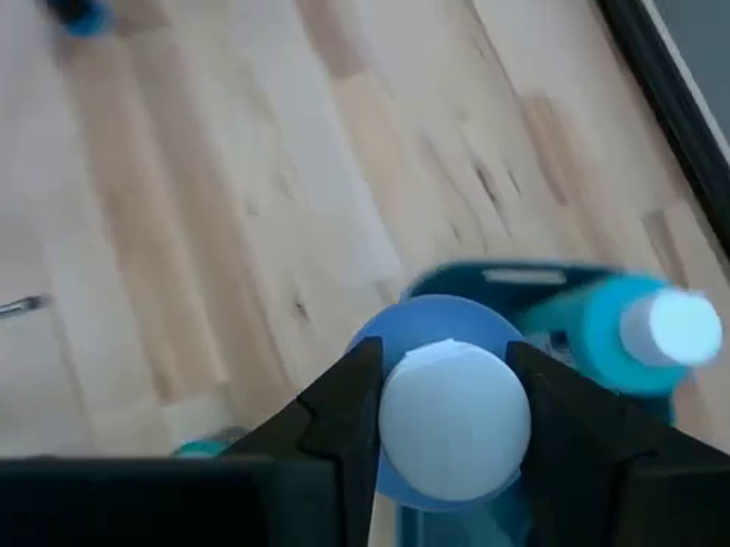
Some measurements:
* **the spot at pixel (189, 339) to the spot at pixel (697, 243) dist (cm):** 36.4
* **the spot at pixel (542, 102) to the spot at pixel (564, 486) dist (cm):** 35.0
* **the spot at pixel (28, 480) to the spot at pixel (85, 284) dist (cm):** 33.7
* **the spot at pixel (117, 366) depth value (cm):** 32.4
